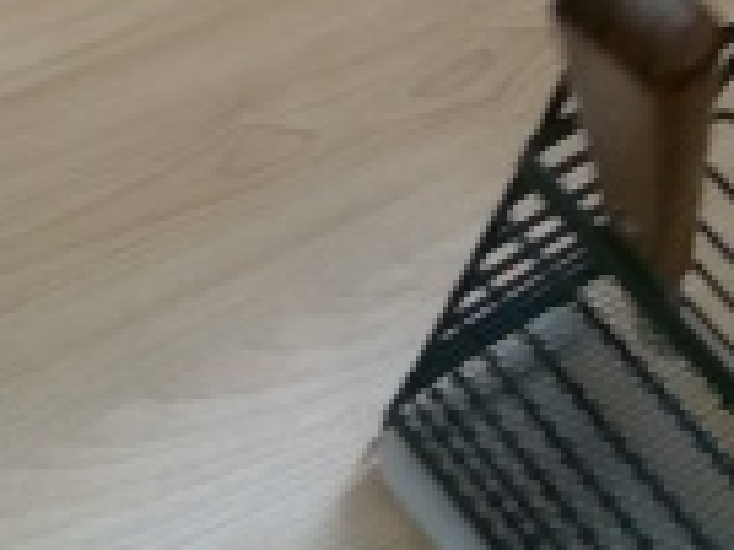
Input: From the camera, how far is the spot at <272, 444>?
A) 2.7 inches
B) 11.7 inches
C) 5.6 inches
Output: B
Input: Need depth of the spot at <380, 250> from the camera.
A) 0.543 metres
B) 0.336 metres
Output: B
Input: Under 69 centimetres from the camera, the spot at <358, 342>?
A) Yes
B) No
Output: A
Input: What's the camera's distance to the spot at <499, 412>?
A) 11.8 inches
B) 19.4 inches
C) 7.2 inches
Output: A
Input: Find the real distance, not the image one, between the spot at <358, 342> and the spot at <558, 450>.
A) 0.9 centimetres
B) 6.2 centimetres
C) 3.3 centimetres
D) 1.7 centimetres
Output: B
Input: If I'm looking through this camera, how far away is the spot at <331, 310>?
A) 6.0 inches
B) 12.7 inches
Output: B
